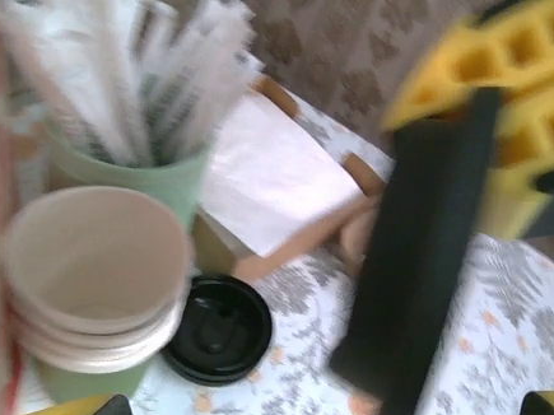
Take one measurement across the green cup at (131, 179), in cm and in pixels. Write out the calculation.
Real size ≈ 9.5 cm
Endpoints: (48, 170), (200, 188)
Size in pixels = √((200 − 48)² + (188 − 170)²) = 153 px
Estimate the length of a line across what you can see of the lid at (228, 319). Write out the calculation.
Real size ≈ 8.8 cm
Endpoints: (200, 383), (244, 283)
Size in pixels = √((244 − 200)² + (383 − 283)²) = 109 px
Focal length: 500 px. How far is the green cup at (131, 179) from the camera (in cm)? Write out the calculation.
Depth = focal length × real size ÷ size in pixels = 500 × 9.5 ÷ 153 = 31.0 cm
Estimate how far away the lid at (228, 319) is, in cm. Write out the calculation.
Depth = focal length × real size ÷ size in pixels = 500 × 8.8 ÷ 109 = 40.4 cm
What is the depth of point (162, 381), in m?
0.375
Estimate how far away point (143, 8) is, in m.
0.327
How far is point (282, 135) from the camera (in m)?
0.558
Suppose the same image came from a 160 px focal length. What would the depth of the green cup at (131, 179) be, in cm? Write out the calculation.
Depth = focal length × real size ÷ size in pixels = 160 × 9.5 ÷ 153 = 9.9 cm
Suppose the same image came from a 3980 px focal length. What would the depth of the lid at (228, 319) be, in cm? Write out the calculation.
Depth = focal length × real size ÷ size in pixels = 3980 × 8.8 ÷ 109 = 321.3 cm
